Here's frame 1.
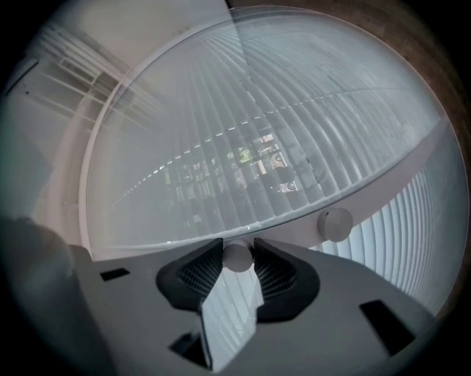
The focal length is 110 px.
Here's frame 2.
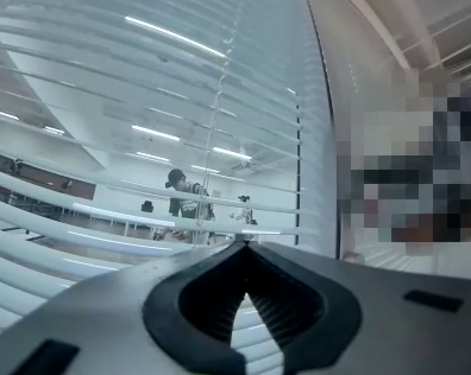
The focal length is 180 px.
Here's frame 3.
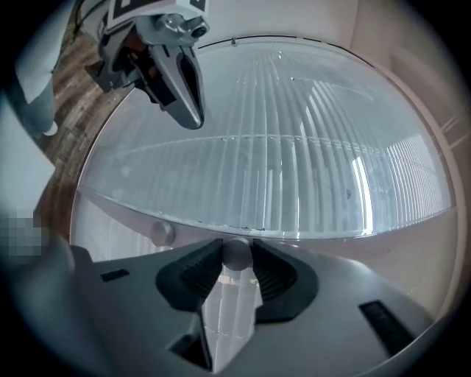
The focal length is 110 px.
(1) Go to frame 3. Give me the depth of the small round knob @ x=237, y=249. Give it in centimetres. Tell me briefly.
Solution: 10.7 cm from the camera.
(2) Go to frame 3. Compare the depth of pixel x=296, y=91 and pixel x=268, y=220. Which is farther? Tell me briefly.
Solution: That would be pixel x=296, y=91.
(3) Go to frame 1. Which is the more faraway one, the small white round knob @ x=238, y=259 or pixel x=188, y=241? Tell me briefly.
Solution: My answer is pixel x=188, y=241.
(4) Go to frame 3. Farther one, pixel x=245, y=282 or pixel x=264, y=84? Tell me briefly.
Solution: Pixel x=264, y=84, I'd say.
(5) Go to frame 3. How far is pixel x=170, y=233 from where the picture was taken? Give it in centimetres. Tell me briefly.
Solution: Roughly 11.9 cm from the viewpoint.
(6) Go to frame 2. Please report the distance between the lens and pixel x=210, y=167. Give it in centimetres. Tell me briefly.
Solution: Depth: 15.7 cm.
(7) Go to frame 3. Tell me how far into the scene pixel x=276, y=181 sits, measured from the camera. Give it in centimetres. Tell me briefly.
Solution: I'd say 15.4 cm.
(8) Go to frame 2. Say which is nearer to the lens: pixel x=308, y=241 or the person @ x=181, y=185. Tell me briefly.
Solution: Should be the person @ x=181, y=185.
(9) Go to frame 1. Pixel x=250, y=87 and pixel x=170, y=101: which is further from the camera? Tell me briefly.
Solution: Looks like pixel x=170, y=101.
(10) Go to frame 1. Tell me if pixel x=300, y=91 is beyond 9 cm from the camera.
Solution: yes
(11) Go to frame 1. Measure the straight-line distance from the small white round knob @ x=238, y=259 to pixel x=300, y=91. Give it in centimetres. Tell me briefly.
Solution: About 27.4 cm.
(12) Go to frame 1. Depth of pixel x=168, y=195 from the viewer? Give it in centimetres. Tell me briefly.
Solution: The depth is 18.5 cm.
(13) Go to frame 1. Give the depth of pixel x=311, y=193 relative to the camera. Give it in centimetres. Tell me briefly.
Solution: Estimated at 12.1 cm.
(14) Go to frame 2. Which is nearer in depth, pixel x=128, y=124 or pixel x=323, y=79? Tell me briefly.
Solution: Pixel x=128, y=124 is nearer.
